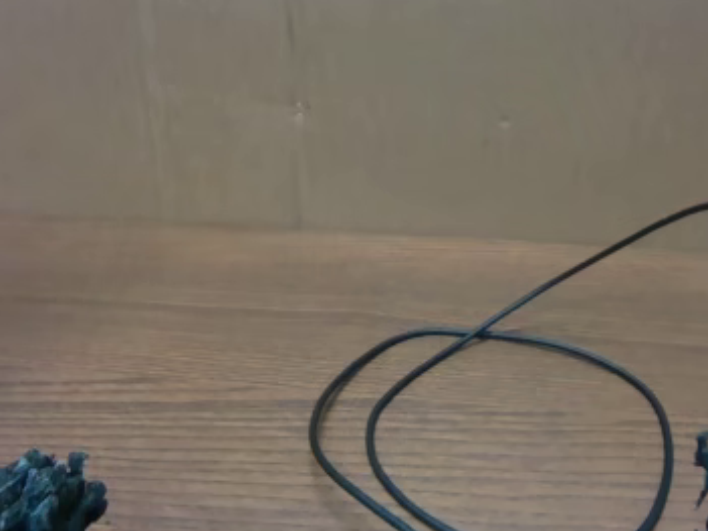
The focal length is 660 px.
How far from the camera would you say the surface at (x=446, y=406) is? Approximately 0.403 m
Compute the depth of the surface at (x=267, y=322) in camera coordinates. Approximately 0.503 m
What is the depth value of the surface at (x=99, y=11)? Approximately 0.616 m
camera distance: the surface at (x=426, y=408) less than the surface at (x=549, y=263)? Yep
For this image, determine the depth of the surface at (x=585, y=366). Approximately 0.432 m
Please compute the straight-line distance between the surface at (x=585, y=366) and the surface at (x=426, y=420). Approximately 0.122 m
